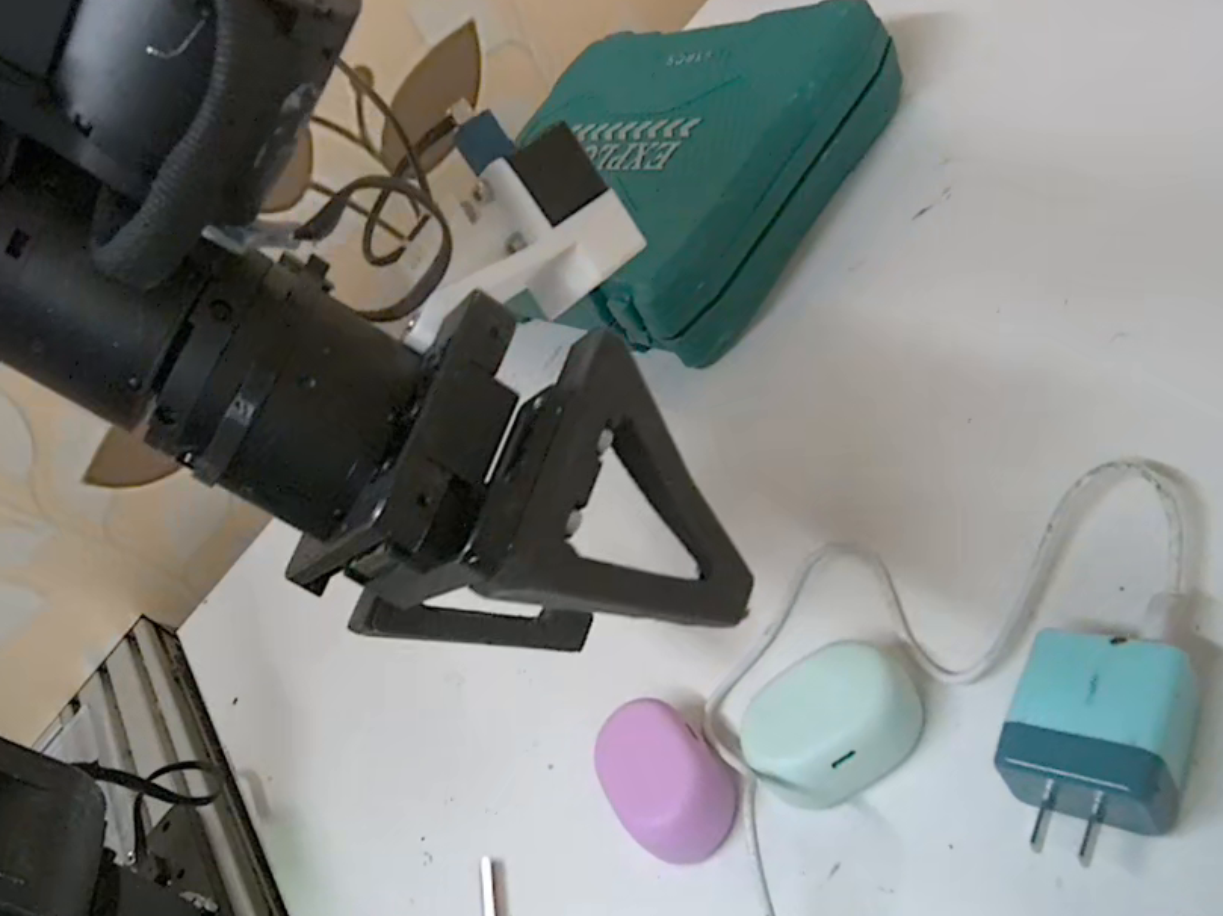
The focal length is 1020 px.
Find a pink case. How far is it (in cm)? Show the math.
Pixel: (673, 794)
Endpoints: (608, 720), (719, 845)
Size in the image = √((719 − 608)² + (845 − 720)²) = 167 px
True size ≈ 5.7 cm
Depth = focal length × true size ÷ size in the image = 1020 × 5.7 ÷ 167 = 34.8 cm
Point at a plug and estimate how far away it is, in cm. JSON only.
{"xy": [1096, 730], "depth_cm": 27.5}
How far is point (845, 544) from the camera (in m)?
0.394
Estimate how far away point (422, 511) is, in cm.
24.7
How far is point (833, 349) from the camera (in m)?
0.456
